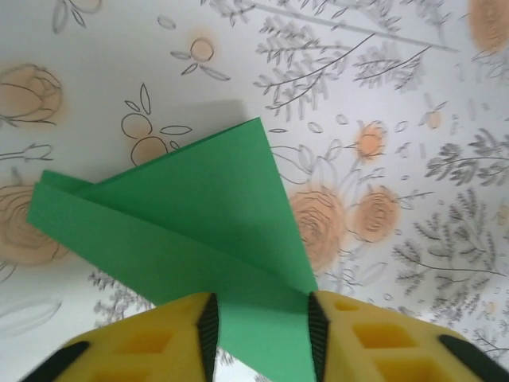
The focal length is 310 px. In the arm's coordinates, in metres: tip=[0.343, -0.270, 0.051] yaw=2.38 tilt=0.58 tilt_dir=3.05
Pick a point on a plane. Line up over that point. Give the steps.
Plane: at (191, 215)
Where the gripper would land: (220, 267)
Gap right in the picture ≈ -0.013 m
Gap up in the picture ≈ 0.024 m
Picture right, in the arm's axes = (cos(yaw), sin(yaw)) = (cos(2.38), sin(2.38)) = (-0.724, 0.690)
Picture up, in the arm's axes = (-sin(yaw), cos(yaw)) = (-0.690, -0.724)
Move = gap right × picture right + gap up × picture up = -0.013 × (-0.724, 0.690) + 0.024 × (-0.690, -0.724) = (-0.007, -0.026) m
Target = tip + move = (0.343, -0.270) + (-0.007, -0.026) = (0.336, -0.296) m
Distance to move = √((-0.007)² + (-0.026)²) = 0.027 m
Lined up to begin with (within 0.02 m)? 0.027 ≥ 0.02, so no
